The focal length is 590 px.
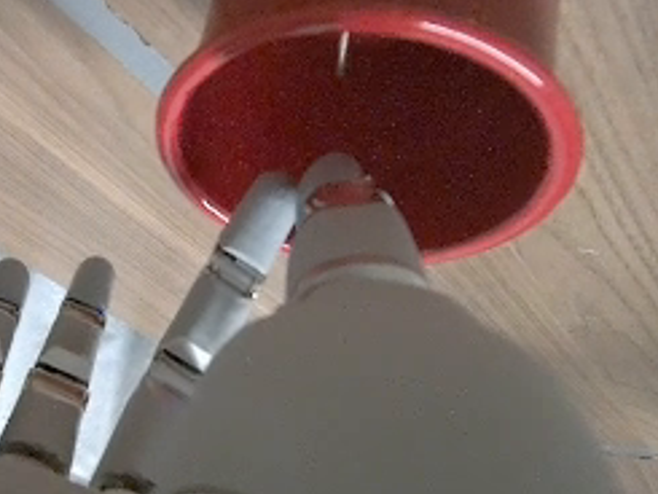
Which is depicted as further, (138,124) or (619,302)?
(619,302)

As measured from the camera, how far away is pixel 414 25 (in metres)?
0.12

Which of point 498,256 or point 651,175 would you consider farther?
point 498,256

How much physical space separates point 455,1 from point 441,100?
0.07 metres

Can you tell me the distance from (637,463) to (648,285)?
316mm

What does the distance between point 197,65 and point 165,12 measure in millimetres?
112

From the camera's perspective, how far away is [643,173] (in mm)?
279

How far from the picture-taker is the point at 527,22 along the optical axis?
0.13 metres

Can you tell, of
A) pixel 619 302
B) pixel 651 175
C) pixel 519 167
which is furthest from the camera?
pixel 619 302

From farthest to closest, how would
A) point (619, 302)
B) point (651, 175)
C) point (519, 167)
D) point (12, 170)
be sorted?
point (619, 302)
point (12, 170)
point (651, 175)
point (519, 167)

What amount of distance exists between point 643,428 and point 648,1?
393 millimetres

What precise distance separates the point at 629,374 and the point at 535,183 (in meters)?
0.33

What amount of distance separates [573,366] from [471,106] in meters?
0.31

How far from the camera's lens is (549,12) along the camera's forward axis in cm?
13.8

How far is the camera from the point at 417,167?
190 millimetres

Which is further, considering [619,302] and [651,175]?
[619,302]

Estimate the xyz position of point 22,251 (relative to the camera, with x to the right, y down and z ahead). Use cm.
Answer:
(-24.0, -0.1, 43.5)

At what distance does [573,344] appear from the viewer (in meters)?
0.42

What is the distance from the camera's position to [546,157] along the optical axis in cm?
14.6

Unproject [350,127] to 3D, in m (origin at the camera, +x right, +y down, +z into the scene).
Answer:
(0.004, -0.033, 0.200)

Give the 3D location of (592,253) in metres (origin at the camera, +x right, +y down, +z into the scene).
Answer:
(0.110, 0.006, 0.332)

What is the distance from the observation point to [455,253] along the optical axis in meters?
0.18

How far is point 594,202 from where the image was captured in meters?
0.30
